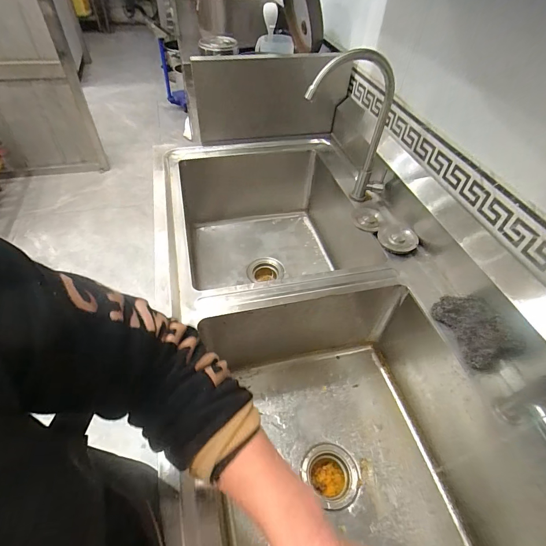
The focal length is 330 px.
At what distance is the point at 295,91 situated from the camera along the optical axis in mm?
1001

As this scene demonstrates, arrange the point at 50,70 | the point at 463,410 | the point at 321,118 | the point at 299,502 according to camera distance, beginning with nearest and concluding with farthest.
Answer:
the point at 299,502 < the point at 463,410 < the point at 321,118 < the point at 50,70

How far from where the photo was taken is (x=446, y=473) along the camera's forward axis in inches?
24.32

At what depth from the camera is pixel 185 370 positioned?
286 millimetres

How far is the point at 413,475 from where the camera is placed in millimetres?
648

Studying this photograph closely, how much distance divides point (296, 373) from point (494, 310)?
41.9cm

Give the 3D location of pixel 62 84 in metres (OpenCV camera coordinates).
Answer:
(-1.142, -1.025, 1.783)

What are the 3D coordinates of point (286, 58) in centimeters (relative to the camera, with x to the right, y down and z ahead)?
(3.6, -58.7, 90.0)

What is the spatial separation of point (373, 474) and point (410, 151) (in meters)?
0.699

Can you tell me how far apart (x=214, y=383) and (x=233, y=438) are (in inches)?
1.85

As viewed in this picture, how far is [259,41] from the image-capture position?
1.136 meters

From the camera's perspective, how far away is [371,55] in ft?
1.958

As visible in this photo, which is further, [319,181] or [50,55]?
[50,55]

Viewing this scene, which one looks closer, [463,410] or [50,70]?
[463,410]

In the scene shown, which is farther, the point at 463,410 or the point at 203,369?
the point at 463,410

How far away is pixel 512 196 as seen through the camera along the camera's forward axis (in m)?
0.559

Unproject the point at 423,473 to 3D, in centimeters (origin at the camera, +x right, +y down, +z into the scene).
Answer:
(29.7, 39.6, 64.9)

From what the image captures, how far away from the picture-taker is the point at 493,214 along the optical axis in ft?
1.947

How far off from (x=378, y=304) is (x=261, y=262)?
423 mm

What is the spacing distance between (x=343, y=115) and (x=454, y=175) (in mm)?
472

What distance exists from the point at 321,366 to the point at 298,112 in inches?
31.21

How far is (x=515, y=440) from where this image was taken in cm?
47.4

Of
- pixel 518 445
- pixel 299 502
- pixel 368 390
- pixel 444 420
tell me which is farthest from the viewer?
pixel 368 390
